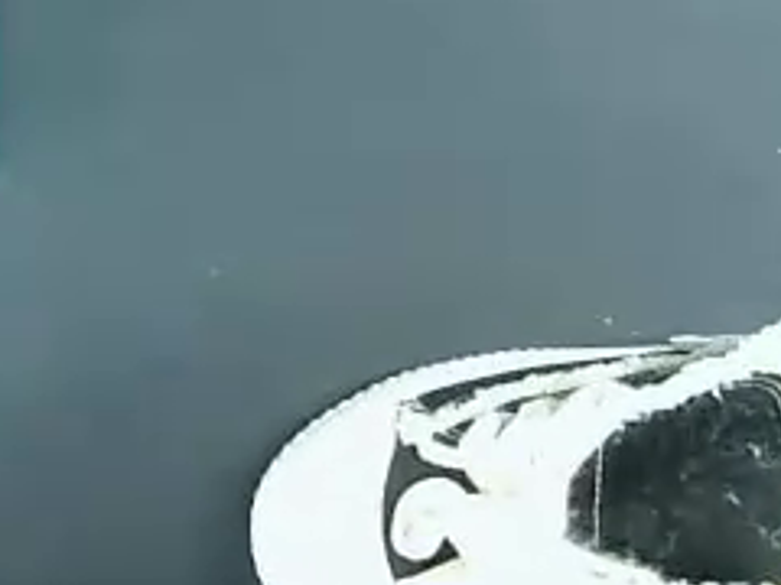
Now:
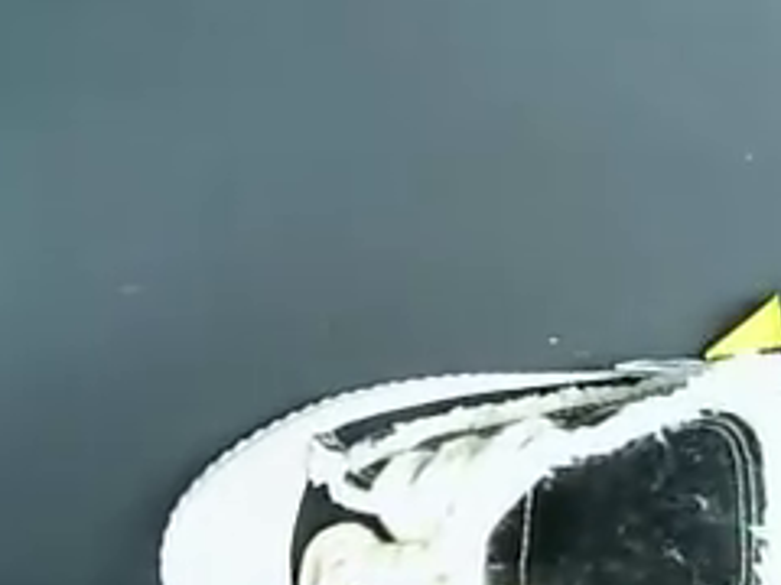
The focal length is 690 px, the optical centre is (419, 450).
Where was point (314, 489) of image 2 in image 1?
[403, 448]
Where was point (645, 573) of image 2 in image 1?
[706, 516]
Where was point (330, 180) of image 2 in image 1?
[399, 174]
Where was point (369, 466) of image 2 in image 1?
[455, 426]
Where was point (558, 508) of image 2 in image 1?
[627, 459]
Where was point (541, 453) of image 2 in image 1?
[613, 409]
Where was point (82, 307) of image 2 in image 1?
[168, 291]
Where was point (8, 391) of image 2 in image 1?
[94, 371]
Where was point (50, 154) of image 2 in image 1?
[130, 149]
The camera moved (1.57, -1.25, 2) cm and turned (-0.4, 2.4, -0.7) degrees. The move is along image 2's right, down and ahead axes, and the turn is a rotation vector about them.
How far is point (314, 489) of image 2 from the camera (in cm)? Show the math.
Match in image 1: (403, 448)
Lens distortion: small
Corrected for the turn = (403, 448) rotated by (0.4, -2.4, 0.7) degrees = (374, 443)
Disparity in x = 374 - 314 = 60 px
Pixels from centre = 374 - 419 = -45 px
Depth = (focal length × move right - pixels from centre × move ahead) / disparity = (690 × 1.57 - (-45) × 2) / 60 = (1083.3 - (-90)) / 60 = 1173.3 / 60 = 19.6 cm
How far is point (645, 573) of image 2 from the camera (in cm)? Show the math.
Match in image 1: (706, 516)
Lens distortion: too large to triangulate
Estimated depth ≈ 16.2 cm
